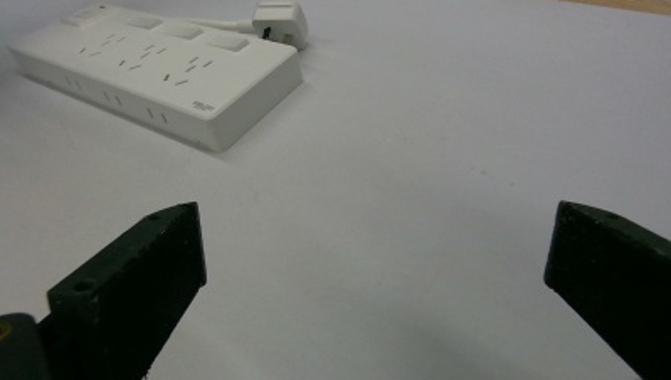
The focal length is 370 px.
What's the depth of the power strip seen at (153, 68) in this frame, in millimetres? About 236 millimetres.
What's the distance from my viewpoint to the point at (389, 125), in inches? Estimated at 8.6 inches.
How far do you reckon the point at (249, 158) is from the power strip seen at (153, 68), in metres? 0.096 metres or so.
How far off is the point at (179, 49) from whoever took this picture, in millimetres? 251 millimetres or so.
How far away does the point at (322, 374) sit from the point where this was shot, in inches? Its depth is about 5.1 inches.
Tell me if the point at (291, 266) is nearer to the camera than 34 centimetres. yes
